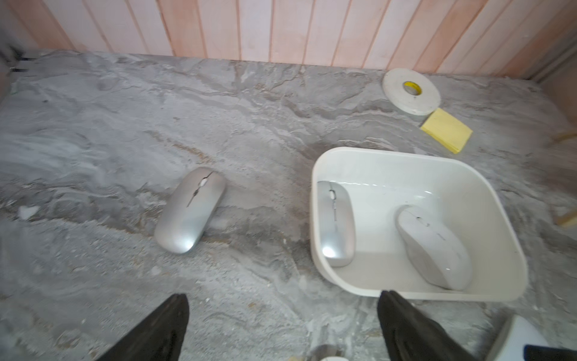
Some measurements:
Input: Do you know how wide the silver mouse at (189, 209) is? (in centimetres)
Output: 5.6
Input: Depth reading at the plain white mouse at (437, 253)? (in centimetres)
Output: 25.1
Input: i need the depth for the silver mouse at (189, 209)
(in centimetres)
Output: 24.7
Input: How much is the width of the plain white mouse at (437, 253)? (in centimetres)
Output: 6.5
